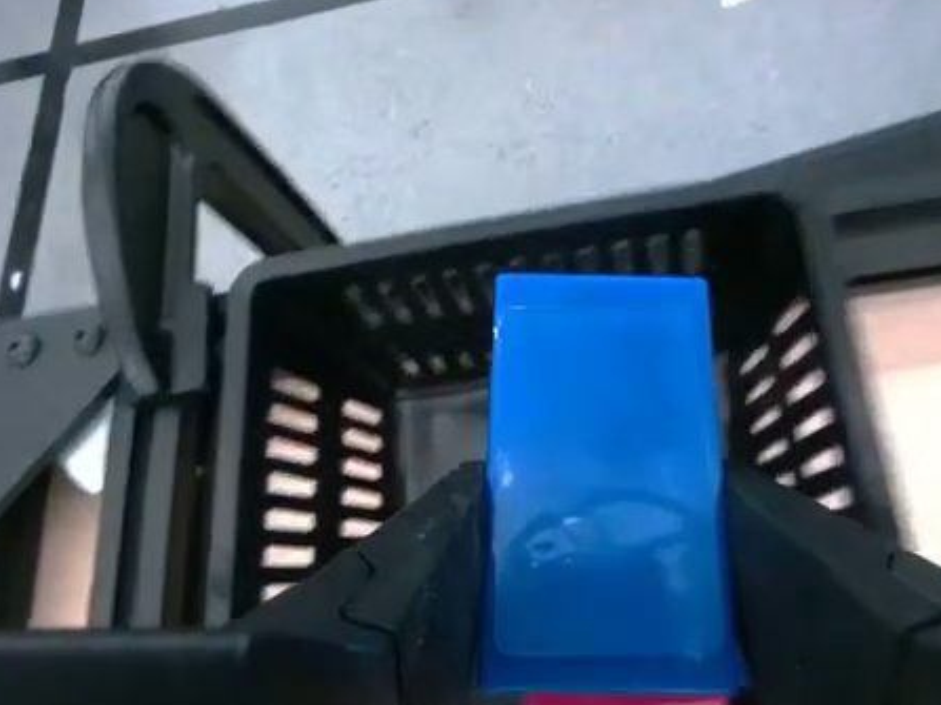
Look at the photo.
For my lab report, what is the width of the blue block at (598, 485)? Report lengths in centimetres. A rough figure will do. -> About 3 centimetres.
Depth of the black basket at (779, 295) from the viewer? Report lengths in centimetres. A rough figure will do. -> About 12 centimetres.
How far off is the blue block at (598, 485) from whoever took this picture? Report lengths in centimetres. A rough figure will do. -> About 10 centimetres.
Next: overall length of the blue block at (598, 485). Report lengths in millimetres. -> About 60 millimetres.
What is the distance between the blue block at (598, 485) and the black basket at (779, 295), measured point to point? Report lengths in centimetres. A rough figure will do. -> About 5 centimetres.
